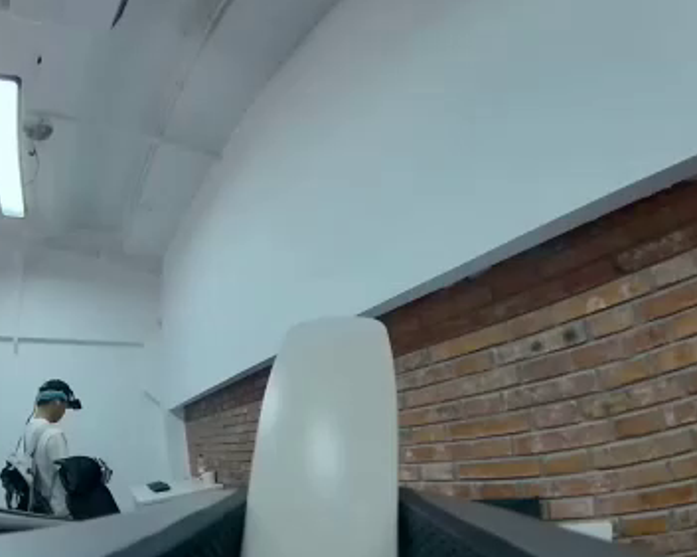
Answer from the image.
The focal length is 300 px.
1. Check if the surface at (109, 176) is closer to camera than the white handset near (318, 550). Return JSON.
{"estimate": false}
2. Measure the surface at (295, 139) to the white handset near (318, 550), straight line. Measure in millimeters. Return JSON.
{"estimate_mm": 1564}
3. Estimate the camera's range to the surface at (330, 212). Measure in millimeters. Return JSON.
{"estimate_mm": 1124}
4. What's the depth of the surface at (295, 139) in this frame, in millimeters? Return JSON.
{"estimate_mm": 1414}
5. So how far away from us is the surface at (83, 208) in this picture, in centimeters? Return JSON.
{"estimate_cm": 225.8}
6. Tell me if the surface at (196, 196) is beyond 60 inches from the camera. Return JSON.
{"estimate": true}
